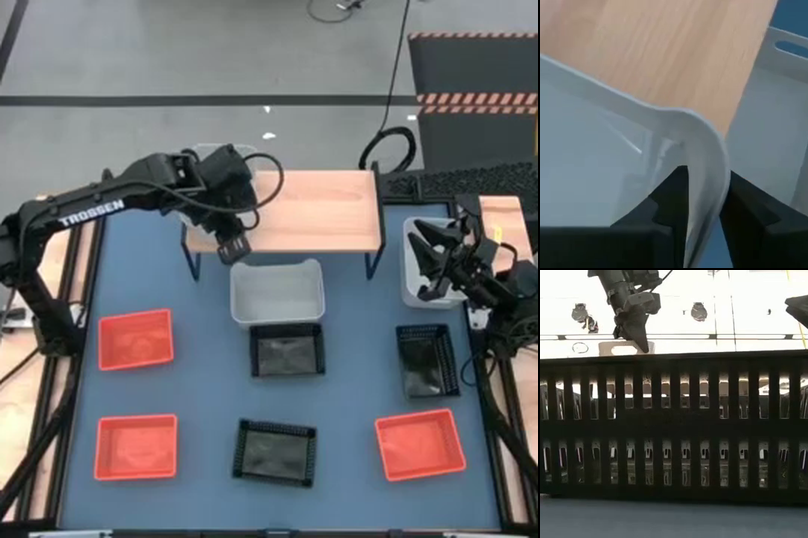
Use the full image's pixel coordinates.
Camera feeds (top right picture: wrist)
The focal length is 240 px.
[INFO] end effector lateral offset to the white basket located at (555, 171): Left 0.10 meters
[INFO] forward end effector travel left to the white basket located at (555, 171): 0.05 meters
